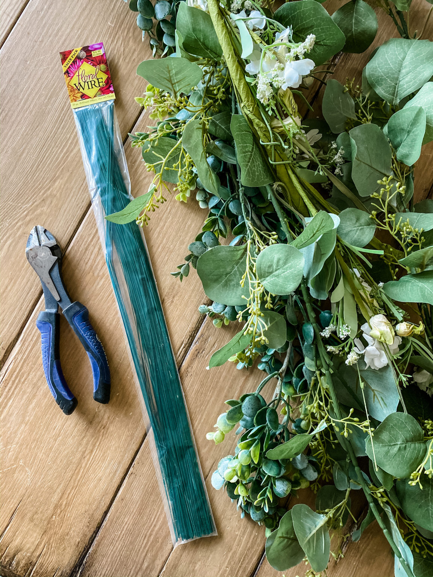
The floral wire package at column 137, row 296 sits 55.8 centimeters from the camera.
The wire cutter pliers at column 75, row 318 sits 54.5 centimeters from the camera.
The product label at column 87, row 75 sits 55.9 centimeters from the camera.
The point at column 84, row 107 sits 55.9 centimeters from the camera.
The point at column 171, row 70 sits 41.0 centimeters from the camera.
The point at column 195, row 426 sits 55.5 centimeters from the camera.
